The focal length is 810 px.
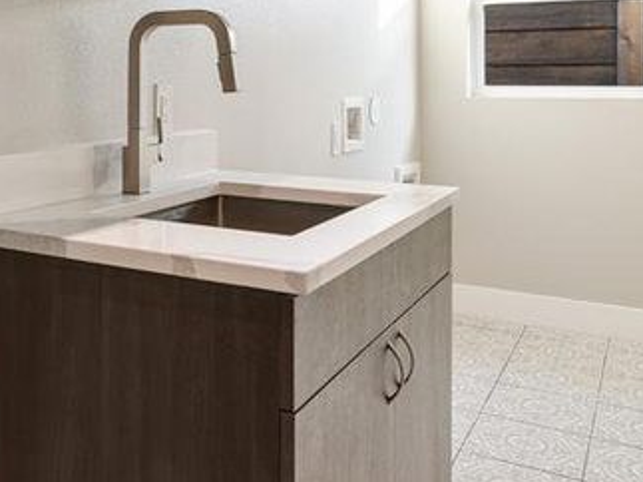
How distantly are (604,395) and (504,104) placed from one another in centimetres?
132

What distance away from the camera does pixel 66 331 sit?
1.18m

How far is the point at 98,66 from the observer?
5.08 ft

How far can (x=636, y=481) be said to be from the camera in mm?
2577

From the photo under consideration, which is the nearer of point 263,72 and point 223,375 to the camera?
point 223,375

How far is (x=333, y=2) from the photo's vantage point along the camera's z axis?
284 centimetres

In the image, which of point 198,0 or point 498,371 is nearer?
point 198,0

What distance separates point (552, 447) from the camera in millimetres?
2742

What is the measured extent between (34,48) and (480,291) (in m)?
3.01

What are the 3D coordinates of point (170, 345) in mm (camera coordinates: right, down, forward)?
(-210, 139, 1118)

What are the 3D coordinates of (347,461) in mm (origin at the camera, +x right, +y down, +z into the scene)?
(23, 306, 1262)

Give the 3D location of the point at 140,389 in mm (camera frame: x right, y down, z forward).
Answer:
(-256, 203, 1143)

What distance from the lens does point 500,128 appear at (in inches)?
153

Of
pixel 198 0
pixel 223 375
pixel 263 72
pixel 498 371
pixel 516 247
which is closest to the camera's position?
pixel 223 375

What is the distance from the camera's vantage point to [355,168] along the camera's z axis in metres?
3.17

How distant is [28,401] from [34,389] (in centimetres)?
2

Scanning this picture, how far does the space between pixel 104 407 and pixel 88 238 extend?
24 centimetres

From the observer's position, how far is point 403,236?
4.80 feet

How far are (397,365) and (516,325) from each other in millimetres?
2623

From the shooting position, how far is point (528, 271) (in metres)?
3.98

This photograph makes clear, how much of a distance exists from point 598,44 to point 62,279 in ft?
10.4

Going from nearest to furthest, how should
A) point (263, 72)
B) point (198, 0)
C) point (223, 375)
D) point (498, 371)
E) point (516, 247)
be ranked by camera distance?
point (223, 375), point (198, 0), point (263, 72), point (498, 371), point (516, 247)

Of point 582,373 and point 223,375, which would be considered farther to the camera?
point 582,373
